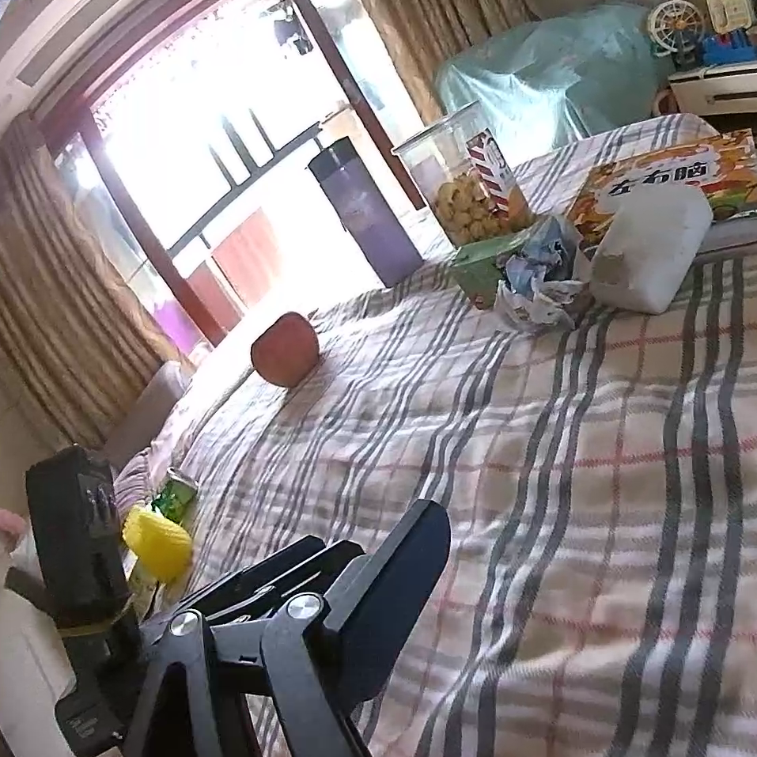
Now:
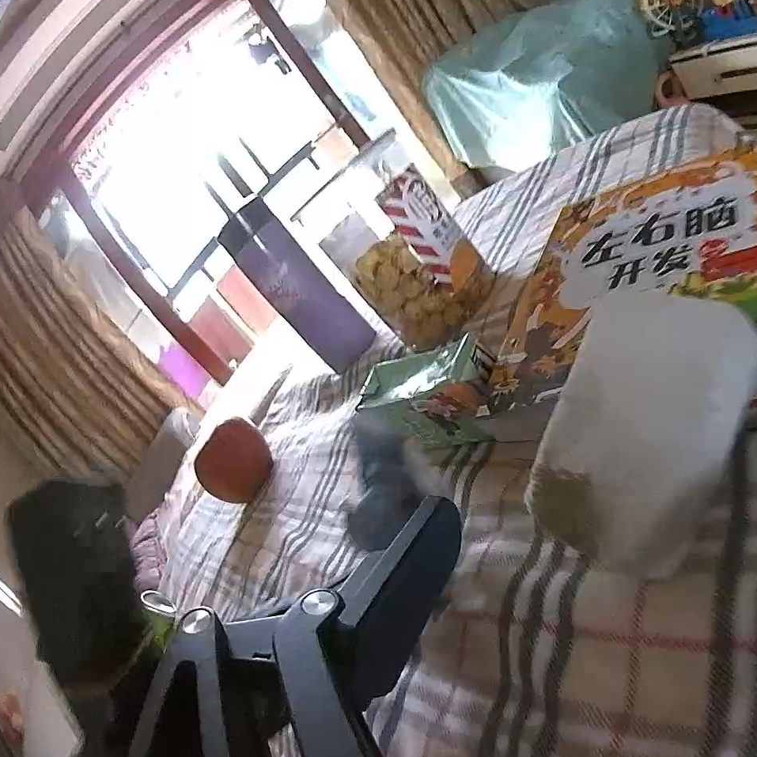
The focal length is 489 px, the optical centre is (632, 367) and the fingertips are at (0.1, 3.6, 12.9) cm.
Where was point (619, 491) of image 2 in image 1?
[641, 259]
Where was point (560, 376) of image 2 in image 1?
[598, 240]
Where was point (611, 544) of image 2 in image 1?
[636, 279]
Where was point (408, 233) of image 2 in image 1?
[484, 171]
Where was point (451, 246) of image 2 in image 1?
[510, 187]
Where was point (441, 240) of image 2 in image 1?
[504, 181]
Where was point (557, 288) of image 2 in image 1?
[593, 205]
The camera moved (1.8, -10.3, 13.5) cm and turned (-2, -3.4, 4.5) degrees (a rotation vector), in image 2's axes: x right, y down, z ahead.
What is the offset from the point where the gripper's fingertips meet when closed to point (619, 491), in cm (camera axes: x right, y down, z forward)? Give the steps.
Match in image 1: (641, 259)
Lens distortion: small
Corrected for the turn = (641, 259) rotated by (2, 3.4, -4.5) degrees = (661, 239)
Shift in y = 239 − 491 = -252 px
Pixels from centre = 239 − 367 = -128 px
Depth = (focal length × move down − pixels from centre × move ahead) ÷ shift = (489 × (-10.3) − (-128) × 13.5) ÷ (-252) = (-5036.7 − (-1728)) ÷ (-252) = -3308.7 ÷ (-252) = 13.1 cm
Right of the camera = (x − centre x) × depth ÷ focal length = (619 − 632) × 13.1 ÷ 489 = -0.3 cm
Down from the camera = (y − centre y) × depth ÷ focal length = (491 − 367) × 13.1 ÷ 489 = 3.3 cm
From the fingertips = (right, down, depth) − fingertips = (-0.3, 3.3, 13.1) − (0.1, 3.6, 12.9) = (-0.4, -0.3, 0.2) cm
If I closed now, would that point be between the fingertips? yes
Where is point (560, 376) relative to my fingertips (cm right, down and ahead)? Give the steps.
Match in image 1: (598, 240)
Lens distortion: small
Corrected for the turn = (598, 240) rotated by (2, 3.4, -4.5) degrees = (616, 224)
Shift in y = 224 − 376 = -152 px
Pixels from centre = 224 − 367 = -143 px
Depth = (focal length × move down − pixels from centre × move ahead) ÷ shift = (489 × (-10.3) − (-143) × 13.5) ÷ (-152) = (-5036.7 − (-1930.5)) ÷ (-152) = -3106.2 ÷ (-152) = 20.4 cm
Right of the camera = (x − centre x) × depth ÷ focal length = (560 − 632) × 20.4 ÷ 489 = -3.0 cm
Down from the camera = (y − centre y) × depth ÷ focal length = (376 − 367) × 20.4 ÷ 489 = 0.4 cm
From the fingertips = (right, down, depth) − fingertips = (-3.0, 0.4, 20.4) − (0.1, 3.6, 12.9) = (-3.1, -3.2, 7.5) cm
If I closed now, would that point be between the fingertips? no
